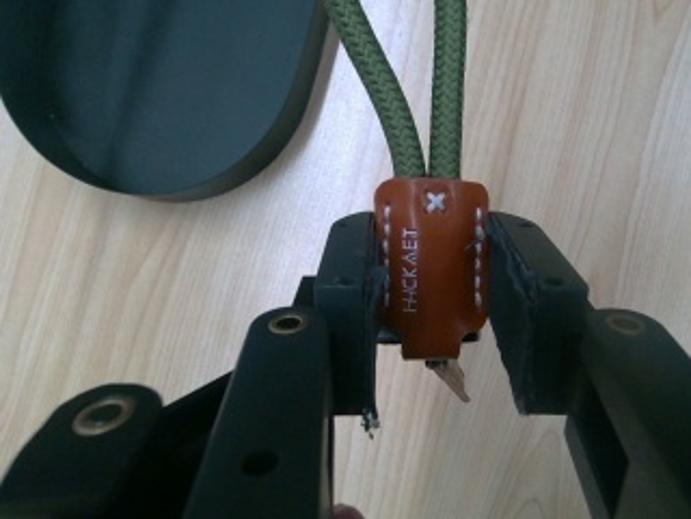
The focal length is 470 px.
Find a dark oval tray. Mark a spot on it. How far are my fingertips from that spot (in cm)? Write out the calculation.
Where the fingertips would meet: pixel (422, 239), depth: about 10.8 cm
Dark oval tray: pixel (154, 89), depth: about 25.1 cm
Ahead = object depth - fingertip depth = 25.1 - 10.8 = 14.3 cm
Right of the fingertips: about -13.8 cm
Down from the fingertips: about -8.7 cm
Total distance = sqrt(ahead^2 + right^2 + down^2) = sqrt(14.3^2 + (-13.8)^2 + (-8.7)^2) = 21.7 cm
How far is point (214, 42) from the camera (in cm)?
25.0
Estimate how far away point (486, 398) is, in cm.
24.4
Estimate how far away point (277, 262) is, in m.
0.249
